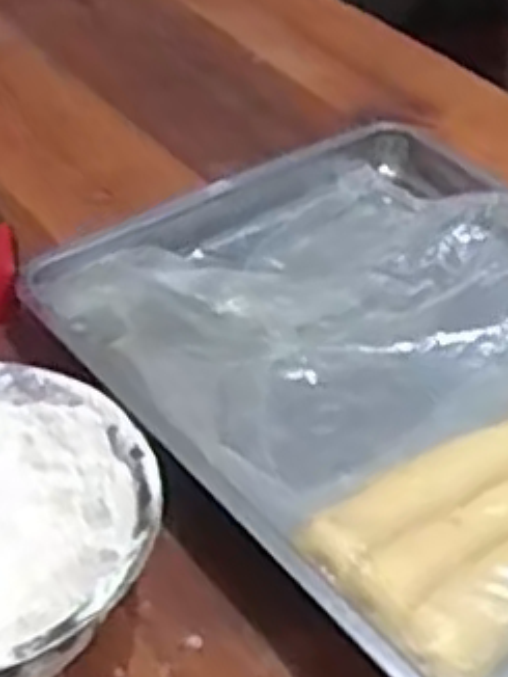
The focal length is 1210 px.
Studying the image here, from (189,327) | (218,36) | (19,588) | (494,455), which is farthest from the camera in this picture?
(218,36)

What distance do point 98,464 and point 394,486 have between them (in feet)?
0.600

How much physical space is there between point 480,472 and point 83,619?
276 mm

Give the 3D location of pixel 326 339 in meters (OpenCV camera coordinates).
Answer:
(0.054, 0.000, 0.910)

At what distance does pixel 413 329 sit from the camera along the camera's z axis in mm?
919

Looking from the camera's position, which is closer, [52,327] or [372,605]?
[372,605]

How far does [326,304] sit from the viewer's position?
3.004 ft

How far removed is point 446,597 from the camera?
68.5 centimetres

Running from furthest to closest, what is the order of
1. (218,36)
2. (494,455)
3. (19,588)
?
(218,36) → (494,455) → (19,588)

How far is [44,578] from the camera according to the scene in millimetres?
674

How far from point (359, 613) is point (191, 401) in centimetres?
24.1

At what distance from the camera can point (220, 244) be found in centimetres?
99.0

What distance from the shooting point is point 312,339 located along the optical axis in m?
0.907

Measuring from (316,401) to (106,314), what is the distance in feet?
0.560

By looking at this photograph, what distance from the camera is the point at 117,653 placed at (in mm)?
689

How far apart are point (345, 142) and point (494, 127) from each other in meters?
0.239

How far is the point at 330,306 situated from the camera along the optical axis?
3.005ft

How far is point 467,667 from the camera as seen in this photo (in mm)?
658

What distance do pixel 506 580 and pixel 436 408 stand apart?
0.618 feet

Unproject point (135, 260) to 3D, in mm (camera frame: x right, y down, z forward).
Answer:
(-85, -56, 867)

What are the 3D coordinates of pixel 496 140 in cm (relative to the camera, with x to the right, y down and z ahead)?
(24.7, -20.1, 121.4)

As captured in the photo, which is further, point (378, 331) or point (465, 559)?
point (378, 331)

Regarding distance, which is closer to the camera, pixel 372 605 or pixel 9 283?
pixel 372 605
